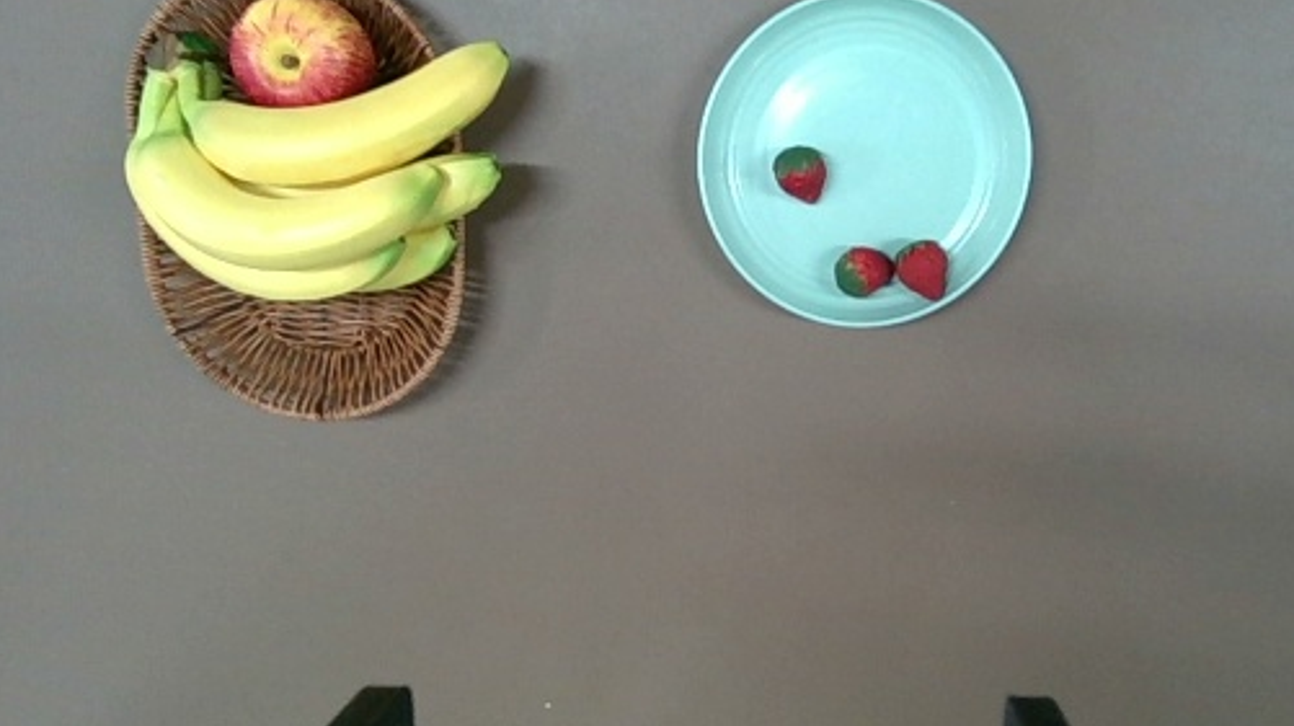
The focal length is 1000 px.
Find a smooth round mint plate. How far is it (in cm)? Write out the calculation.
Position in the image: (876, 78)
Endpoints: (698, 157), (1031, 157)
Apparent size = 1031 - 698 = 333 px
Actual size ~ 19.9 cm
Distance from the camera = focal length * actual size / apparent size = 1000 * 19.9 / 333 = 59.8 cm
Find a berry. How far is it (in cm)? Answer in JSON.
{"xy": [863, 272], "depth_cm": 60.6}
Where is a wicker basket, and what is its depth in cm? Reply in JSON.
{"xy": [342, 357], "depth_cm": 65.4}
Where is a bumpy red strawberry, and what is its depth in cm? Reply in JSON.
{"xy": [923, 262], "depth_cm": 60.3}
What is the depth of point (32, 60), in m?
0.624
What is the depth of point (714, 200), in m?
0.608
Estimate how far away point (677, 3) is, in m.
0.602
